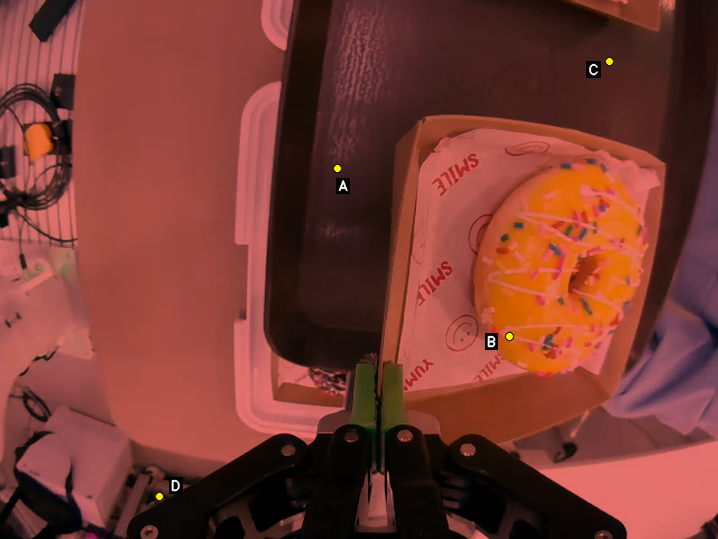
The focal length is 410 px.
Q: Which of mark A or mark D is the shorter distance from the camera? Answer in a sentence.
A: Mark A is the nearer one.
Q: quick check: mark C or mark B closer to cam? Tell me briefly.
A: Closer: mark B
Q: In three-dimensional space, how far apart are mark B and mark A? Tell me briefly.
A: Close to 14.8 cm.
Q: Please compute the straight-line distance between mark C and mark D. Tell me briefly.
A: About 238.9 cm.
